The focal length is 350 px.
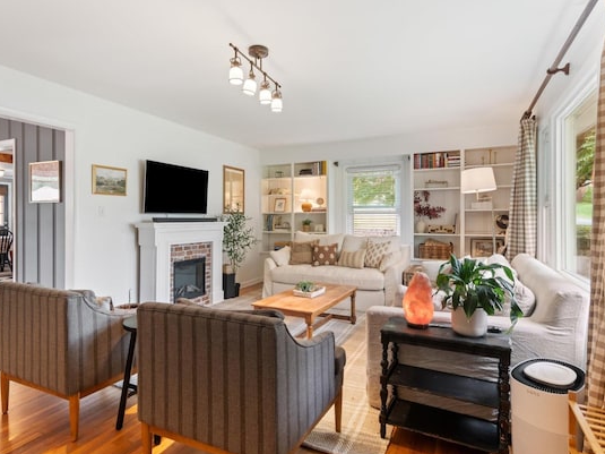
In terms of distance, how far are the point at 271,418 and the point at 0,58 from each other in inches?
130

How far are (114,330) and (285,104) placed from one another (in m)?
2.84

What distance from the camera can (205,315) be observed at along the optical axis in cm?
139

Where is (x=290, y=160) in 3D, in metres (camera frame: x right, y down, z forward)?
(-0.23, -1.19, 6.26)

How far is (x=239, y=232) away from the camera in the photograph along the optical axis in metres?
5.70

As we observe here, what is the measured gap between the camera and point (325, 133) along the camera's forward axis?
5282 mm

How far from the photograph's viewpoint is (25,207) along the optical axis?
424 cm

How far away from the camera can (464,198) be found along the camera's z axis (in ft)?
16.8

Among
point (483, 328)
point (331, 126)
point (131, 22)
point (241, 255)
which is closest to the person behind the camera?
point (483, 328)

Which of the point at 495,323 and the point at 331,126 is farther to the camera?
the point at 331,126

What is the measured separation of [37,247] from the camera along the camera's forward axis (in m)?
4.15

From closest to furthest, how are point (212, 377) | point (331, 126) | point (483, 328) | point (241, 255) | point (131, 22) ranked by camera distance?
1. point (212, 377)
2. point (483, 328)
3. point (131, 22)
4. point (331, 126)
5. point (241, 255)

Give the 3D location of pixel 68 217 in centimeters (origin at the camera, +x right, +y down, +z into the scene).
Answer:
(-230, -9, 340)

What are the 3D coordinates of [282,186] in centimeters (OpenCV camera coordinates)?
(-38, -76, 653)

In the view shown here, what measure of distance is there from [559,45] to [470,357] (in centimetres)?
231

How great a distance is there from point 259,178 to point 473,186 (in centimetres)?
380

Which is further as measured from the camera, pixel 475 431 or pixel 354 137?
pixel 354 137

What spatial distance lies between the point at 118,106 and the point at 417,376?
12.8 feet

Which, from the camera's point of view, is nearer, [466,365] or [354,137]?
[466,365]

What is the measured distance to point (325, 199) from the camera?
20.1ft

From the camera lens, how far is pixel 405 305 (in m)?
1.94

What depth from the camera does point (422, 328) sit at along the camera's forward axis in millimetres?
1889

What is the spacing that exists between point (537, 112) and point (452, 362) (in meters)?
2.96
